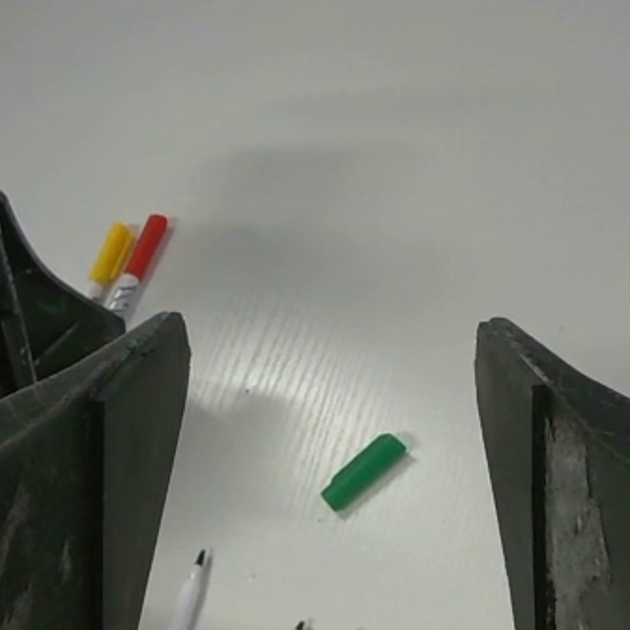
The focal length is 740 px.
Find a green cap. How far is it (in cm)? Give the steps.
Location: (376, 460)
Edges: (327, 504), (398, 439)
Span in the image = sqrt((398 - 327)**2 + (504 - 439)**2) = 96 px
True span ~ 4.1 cm
Distance from the camera = focal length * true span / span in the image = 740 * 4.1 / 96 = 31.6 cm
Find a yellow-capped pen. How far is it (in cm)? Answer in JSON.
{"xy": [118, 242], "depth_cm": 44.4}
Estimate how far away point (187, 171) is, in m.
0.47
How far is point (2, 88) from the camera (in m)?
0.58
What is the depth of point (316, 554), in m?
0.32
